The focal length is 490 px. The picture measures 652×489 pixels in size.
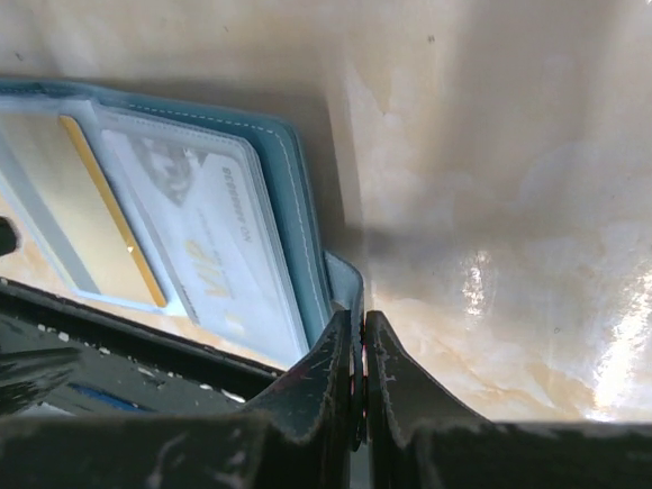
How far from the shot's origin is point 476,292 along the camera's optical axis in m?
0.141

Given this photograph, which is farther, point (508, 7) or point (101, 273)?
point (101, 273)

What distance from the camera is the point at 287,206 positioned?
0.134m

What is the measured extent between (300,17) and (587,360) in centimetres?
12.3

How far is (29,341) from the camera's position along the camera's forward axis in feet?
1.138

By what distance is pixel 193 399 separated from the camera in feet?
0.945

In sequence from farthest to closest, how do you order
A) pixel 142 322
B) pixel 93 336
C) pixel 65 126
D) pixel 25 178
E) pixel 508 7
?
1. pixel 93 336
2. pixel 142 322
3. pixel 25 178
4. pixel 65 126
5. pixel 508 7

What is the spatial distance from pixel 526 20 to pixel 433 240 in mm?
62

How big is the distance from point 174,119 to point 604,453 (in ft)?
0.450

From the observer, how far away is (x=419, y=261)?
0.470 ft

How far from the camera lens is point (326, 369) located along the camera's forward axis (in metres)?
0.095

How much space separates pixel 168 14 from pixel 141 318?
0.176 meters

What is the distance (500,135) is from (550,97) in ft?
0.045

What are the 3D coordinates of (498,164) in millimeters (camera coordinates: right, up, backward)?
(41, 19, -113)

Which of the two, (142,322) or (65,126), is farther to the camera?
(142,322)

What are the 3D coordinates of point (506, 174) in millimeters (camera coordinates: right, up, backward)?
(44, 17, -114)

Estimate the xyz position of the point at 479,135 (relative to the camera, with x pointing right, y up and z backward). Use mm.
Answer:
(36, 25, -111)

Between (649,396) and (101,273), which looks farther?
(101,273)

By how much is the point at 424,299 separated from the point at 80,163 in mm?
123

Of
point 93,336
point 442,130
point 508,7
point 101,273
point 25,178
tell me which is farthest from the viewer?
point 93,336

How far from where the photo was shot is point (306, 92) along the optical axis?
12.5cm

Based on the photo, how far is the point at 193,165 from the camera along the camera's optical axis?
0.137 metres

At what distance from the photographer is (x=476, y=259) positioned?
13.3 cm
